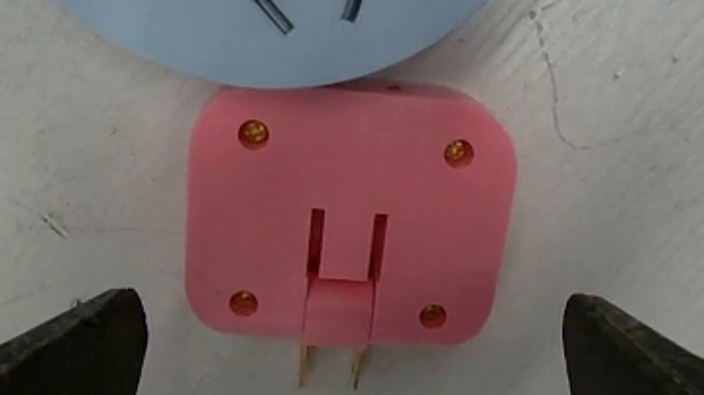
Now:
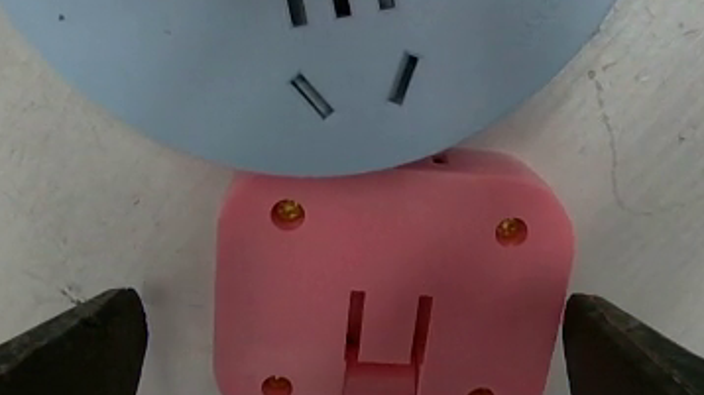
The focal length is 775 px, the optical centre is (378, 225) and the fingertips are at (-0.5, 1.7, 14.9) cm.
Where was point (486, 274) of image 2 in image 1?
[436, 193]
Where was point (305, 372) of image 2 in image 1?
[270, 288]
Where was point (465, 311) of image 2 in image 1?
[417, 230]
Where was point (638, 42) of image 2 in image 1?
out of view
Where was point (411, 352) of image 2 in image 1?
[368, 269]
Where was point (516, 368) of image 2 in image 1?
[465, 286]
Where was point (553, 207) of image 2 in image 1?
[497, 131]
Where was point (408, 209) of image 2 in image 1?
[364, 131]
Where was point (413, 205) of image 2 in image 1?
[369, 127]
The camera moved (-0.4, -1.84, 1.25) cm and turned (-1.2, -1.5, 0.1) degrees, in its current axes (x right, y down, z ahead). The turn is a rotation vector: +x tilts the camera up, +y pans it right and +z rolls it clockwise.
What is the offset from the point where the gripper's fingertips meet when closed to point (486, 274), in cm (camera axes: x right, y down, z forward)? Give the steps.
Match in image 1: (436, 193)
Lens distortion: small
With the camera's turn undone = (436, 193) rotated by (1.2, 1.5, -0.1) degrees = (456, 177)
Parallax in y = 177 − 274 = -97 px
Pixels from centre = 177 − 225 = -48 px
Depth = (focal length × move down − pixels from centre × move ahead) / parallax = (775 × (-1.84) − (-48) × 1.25) / (-97) = (-1426 − (-60)) / (-97) = -1366 / (-97) = 14.1 cm
Right of the camera = (x − centre x) × depth / focal length = (486 − 378) × 14.1 / 775 = 2.0 cm
Down from the camera = (y − centre y) × depth / focal length = (274 − 225) × 14.1 / 775 = 0.9 cm
Offset = (right, down, depth) − fingertips = (2.0, 0.9, 14.1) − (-0.5, 1.7, 14.9) = (2.5, -0.8, -0.8) cm
Between the fingers? maybe
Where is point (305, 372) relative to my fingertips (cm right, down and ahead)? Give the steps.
Match in image 1: (270, 288)
Lens distortion: small
With the camera's turn undone = (270, 288) rotated by (1.2, 1.5, -0.1) degrees = (291, 272)
Parallax in y = 272 − 372 = -100 px
Pixels from centre = 272 − 225 = 47 px
Depth = (focal length × move down − pixels from centre × move ahead) / parallax = (775 × (-1.84) − 47 × 1.25) / (-100) = (-1426 − 58.75) / (-100) = -1484.75 / (-100) = 14.8 cm
Right of the camera = (x − centre x) × depth / focal length = (305 − 378) × 14.8 / 775 = -1.4 cm
Down from the camera = (y − centre y) × depth / focal length = (372 − 225) × 14.8 / 775 = 2.8 cm
Offset = (right, down, depth) − fingertips = (-1.4, 2.8, 14.8) − (-0.5, 1.7, 14.9) = (-0.9, 1.1, -0.1) cm
Between the fingers? yes
